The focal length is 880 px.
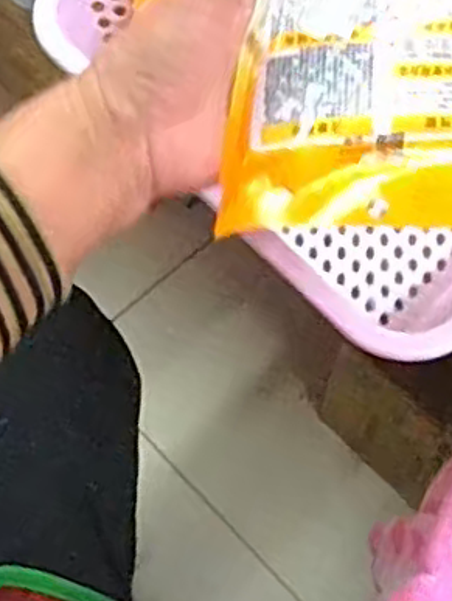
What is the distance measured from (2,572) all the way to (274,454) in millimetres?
544

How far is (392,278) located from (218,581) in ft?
1.823

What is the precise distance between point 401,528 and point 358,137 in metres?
0.220

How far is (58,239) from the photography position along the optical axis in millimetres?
347

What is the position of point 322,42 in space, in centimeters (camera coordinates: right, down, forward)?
(4.1, -10.9, 37.3)

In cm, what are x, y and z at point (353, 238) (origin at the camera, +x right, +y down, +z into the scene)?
(7.5, -3.6, 51.7)

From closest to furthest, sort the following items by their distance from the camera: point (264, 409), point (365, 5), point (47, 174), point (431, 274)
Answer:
point (47, 174)
point (365, 5)
point (431, 274)
point (264, 409)

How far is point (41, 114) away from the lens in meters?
0.345

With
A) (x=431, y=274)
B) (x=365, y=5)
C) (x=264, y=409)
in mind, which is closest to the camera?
(x=365, y=5)

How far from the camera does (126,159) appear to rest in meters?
0.354

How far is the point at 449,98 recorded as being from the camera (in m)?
0.353

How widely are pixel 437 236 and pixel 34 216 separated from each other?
0.266 m

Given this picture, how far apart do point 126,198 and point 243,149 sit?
0.053m

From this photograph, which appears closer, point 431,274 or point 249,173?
point 249,173

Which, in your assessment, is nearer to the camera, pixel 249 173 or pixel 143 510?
pixel 249 173

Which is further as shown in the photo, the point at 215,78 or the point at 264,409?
the point at 264,409

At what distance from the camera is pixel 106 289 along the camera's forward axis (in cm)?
107.6

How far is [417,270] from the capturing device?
1.673ft

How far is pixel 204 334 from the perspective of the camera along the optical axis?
3.298ft

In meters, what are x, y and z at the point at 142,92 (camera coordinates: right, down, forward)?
(-0.033, -0.081, 0.347)

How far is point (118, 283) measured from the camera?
1.076 metres

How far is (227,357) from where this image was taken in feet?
3.279

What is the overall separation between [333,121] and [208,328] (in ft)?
2.152
